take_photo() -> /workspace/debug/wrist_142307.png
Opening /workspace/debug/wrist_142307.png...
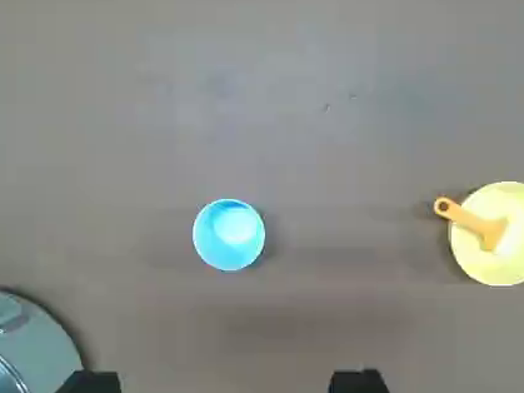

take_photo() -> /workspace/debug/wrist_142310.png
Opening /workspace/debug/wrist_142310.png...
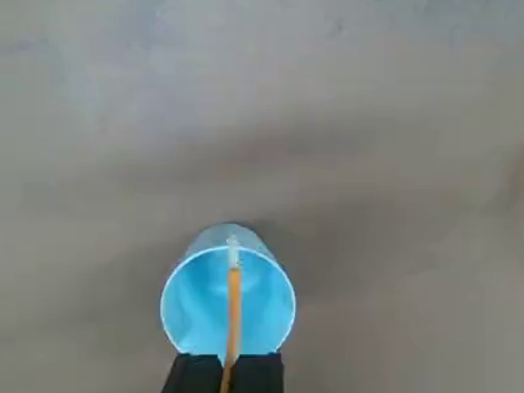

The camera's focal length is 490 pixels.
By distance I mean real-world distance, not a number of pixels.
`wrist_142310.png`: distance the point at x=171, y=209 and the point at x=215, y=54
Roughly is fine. about 11 cm
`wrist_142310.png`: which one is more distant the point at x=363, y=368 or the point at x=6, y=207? the point at x=363, y=368
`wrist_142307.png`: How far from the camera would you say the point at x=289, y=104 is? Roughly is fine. about 58 cm
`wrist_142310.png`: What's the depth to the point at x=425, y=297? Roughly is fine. about 37 cm
